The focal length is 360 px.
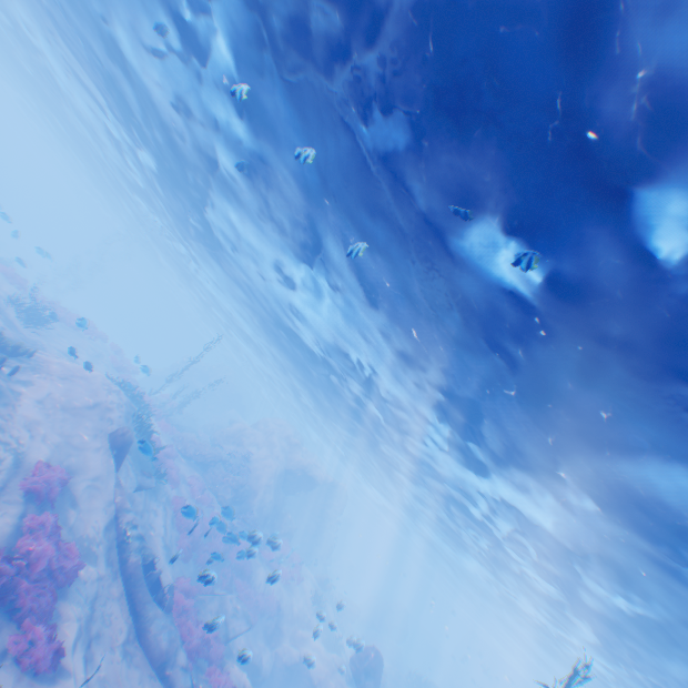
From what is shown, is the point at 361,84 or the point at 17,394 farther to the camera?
the point at 17,394

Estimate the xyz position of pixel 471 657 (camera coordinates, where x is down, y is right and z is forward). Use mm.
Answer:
(46142, 18724, 52866)

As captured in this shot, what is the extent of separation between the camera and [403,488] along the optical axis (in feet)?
107

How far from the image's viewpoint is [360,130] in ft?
27.6

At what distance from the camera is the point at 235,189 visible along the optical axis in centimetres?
1577

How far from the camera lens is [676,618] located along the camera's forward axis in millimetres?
12803

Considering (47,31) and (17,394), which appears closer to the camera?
(17,394)

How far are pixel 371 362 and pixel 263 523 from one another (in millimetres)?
18050

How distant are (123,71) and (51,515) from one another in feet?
60.5

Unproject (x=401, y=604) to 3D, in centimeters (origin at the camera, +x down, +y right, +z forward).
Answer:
(3493, 769, 4816)

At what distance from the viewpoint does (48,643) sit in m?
8.22

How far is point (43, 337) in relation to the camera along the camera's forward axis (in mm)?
21336

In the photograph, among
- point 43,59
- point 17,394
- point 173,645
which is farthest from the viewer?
point 43,59

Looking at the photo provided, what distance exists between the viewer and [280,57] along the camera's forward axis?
8709 mm

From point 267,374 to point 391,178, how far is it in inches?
1611

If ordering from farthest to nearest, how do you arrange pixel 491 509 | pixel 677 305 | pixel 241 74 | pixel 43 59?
pixel 43 59, pixel 491 509, pixel 241 74, pixel 677 305

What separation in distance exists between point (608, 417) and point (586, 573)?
11635 millimetres

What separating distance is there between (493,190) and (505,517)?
17.5 m

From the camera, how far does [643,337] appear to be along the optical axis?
6785 millimetres

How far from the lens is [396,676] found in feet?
104

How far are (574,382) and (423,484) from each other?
19.7m

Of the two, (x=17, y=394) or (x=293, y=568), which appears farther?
(x=293, y=568)

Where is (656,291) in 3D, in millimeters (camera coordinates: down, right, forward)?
(-909, 5365, 6069)
